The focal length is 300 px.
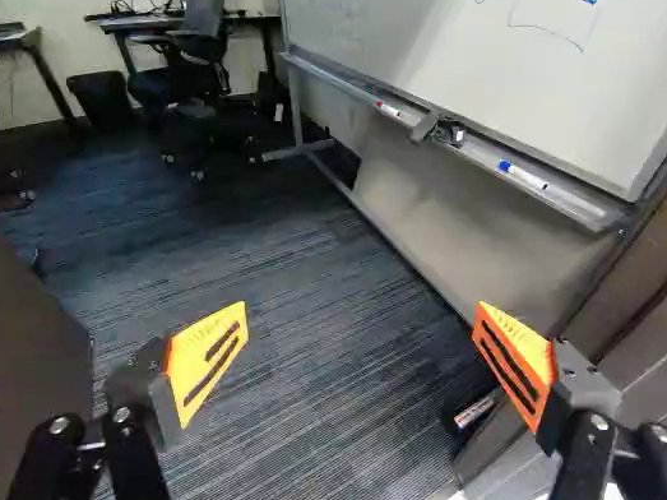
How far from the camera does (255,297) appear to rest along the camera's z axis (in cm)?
129.0

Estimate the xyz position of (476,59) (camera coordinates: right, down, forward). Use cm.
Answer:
(34.3, -45.9, 69.1)

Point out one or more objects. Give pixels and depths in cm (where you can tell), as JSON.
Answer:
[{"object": "whiteboard", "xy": [495, 38], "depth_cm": 63.2}, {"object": "office chair", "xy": [195, 26]}, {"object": "marker tray", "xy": [469, 146], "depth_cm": 77.0}]

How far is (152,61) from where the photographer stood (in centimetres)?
257.2

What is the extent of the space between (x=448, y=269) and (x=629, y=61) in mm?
870

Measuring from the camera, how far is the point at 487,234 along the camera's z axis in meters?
0.979

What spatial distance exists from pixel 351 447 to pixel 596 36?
1.104m

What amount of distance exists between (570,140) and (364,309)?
88.0 centimetres

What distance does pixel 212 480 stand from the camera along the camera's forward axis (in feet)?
2.801

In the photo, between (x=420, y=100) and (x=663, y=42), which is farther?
(x=420, y=100)

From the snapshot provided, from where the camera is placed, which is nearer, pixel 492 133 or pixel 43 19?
pixel 492 133

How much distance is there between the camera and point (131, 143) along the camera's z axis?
2438 millimetres

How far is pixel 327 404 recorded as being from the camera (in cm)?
97.4

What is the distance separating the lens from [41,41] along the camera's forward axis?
7.314 feet

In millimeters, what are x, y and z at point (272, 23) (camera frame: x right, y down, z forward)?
(-542, -2008, 2649)

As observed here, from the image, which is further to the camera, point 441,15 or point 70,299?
point 70,299

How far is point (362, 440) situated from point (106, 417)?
956 mm

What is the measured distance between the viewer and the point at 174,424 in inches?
4.92
